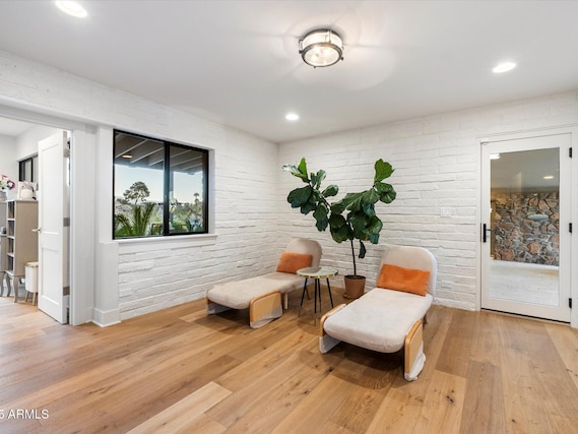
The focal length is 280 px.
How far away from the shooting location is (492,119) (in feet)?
10.4

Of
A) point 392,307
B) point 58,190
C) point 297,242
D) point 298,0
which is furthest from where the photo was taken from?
point 297,242

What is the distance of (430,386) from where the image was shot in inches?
74.0

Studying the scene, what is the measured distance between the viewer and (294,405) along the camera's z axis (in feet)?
5.72

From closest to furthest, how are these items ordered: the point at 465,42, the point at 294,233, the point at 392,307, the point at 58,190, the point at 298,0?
the point at 298,0 → the point at 465,42 → the point at 392,307 → the point at 58,190 → the point at 294,233

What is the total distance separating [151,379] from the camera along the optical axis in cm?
203

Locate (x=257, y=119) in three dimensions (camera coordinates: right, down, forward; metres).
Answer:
(-0.43, -1.35, 3.83)

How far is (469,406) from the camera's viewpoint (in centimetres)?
167

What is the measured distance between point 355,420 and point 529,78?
3.28 meters

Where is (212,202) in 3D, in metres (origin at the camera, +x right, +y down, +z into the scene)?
(-1.10, -0.21, 4.07)

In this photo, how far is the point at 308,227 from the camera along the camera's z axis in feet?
15.5

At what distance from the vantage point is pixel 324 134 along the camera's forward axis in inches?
177

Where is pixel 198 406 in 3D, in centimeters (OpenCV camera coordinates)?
(-56, 117, 175)

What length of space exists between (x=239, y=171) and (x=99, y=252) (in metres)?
2.14

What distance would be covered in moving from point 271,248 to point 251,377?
9.80 feet

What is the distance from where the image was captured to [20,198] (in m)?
4.05

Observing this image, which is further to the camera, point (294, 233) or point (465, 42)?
point (294, 233)

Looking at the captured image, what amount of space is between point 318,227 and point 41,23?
3.06 meters

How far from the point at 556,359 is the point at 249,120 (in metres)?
4.08

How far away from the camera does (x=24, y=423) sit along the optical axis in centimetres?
163

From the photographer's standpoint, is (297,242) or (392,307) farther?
(297,242)

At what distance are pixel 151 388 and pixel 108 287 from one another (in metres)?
1.50

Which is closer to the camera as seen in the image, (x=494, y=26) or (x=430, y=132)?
(x=494, y=26)
